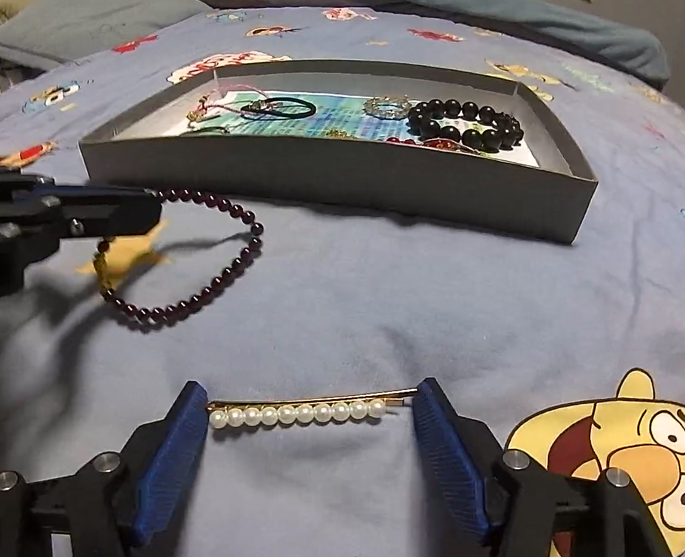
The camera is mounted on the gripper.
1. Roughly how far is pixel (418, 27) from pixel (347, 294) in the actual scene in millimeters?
855
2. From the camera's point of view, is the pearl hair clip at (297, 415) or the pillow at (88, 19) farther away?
pillow
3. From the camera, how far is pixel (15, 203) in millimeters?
81
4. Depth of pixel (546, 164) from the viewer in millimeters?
204
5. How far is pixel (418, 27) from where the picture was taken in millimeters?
721
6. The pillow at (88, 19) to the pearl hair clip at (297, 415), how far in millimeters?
1059
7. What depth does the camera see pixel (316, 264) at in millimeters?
148
